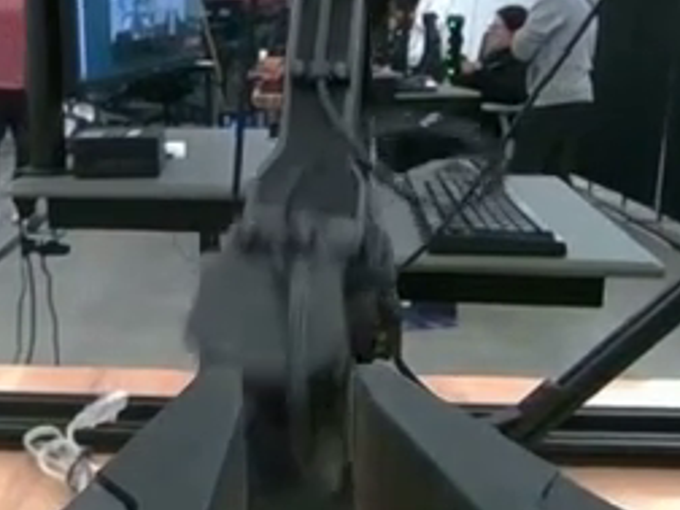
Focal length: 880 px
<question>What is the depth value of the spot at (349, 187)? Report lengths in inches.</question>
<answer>About 17.2 in</answer>
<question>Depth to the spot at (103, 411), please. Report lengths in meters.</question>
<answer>About 0.695 m</answer>
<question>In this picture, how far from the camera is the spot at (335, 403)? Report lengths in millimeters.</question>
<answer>About 342 mm</answer>
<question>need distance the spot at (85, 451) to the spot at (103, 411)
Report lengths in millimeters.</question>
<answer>About 41 mm</answer>
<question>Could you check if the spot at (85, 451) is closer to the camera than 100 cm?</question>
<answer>Yes</answer>
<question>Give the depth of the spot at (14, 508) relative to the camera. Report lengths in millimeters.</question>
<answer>About 590 mm</answer>
